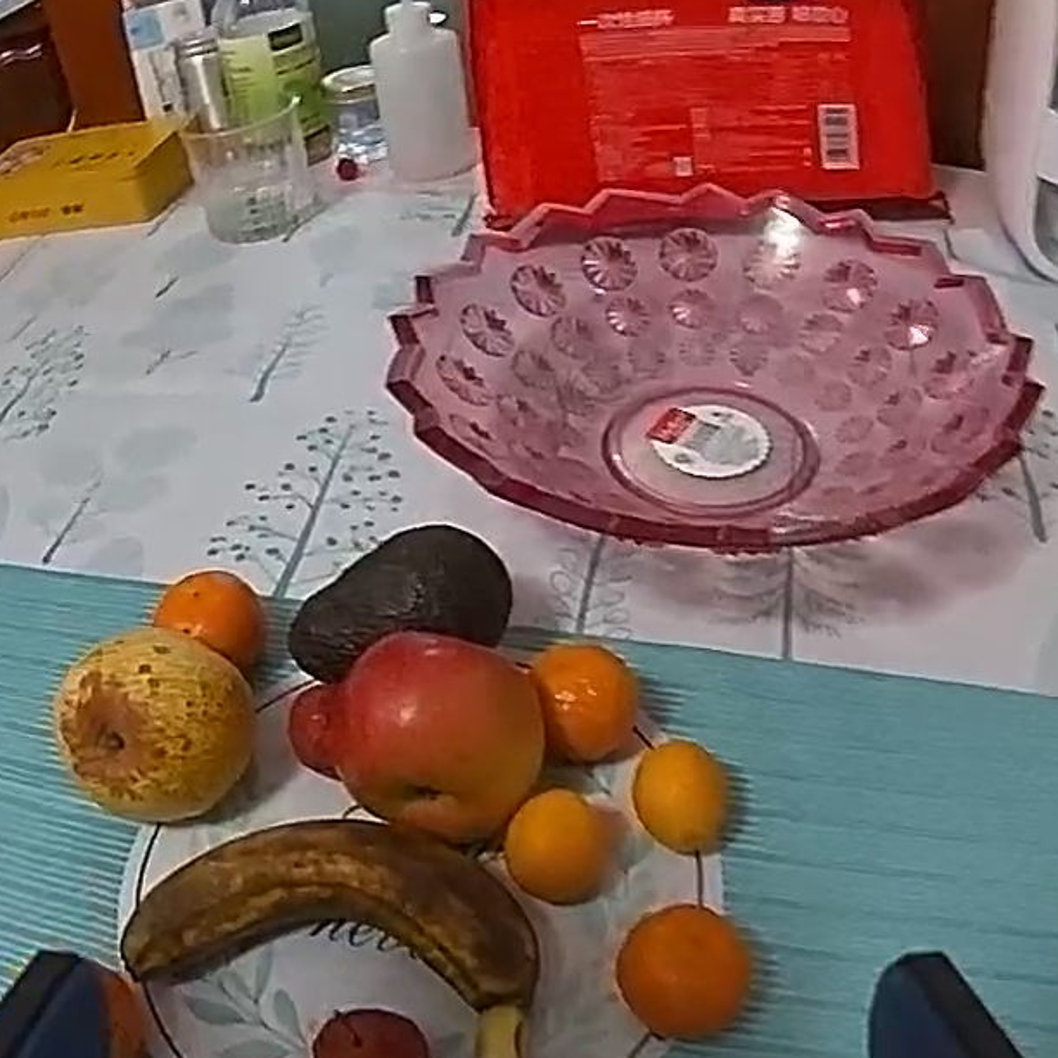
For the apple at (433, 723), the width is 6.6 centimetres.
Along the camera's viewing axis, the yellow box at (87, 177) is 68.4 centimetres out.
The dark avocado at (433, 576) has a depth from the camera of 36.2 centimetres.
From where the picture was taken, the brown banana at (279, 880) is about 31.9 centimetres away.
